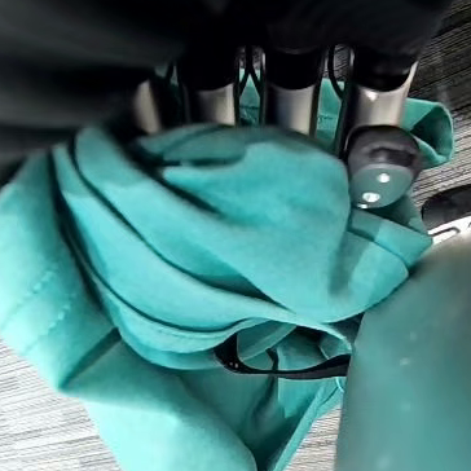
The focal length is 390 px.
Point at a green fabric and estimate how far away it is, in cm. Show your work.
Pixel: (117, 262)
Opposite edges: (71, 395), (333, 156)
Size in pixels = √((333 − 71)² + (395 − 156)²) = 355 px
Actual size ≈ 8.1 cm
Depth = focal length × actual size / size in pixels = 390 × 8.1 / 355 = 8.9 cm
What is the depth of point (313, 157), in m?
0.076
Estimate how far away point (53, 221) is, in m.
0.083
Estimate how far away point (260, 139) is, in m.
0.077
